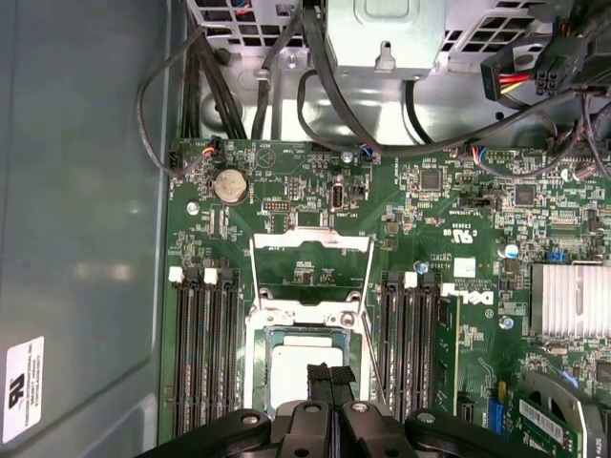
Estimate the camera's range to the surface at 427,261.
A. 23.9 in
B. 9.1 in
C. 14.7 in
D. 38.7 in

B.

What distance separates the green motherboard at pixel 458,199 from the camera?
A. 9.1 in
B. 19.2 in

A.

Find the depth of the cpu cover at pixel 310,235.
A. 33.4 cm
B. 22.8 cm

B.

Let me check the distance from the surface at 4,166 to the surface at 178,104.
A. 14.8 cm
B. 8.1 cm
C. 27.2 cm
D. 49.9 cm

A.

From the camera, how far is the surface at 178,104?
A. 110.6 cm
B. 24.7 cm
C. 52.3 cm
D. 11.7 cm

B.

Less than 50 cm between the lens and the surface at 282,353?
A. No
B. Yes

B.

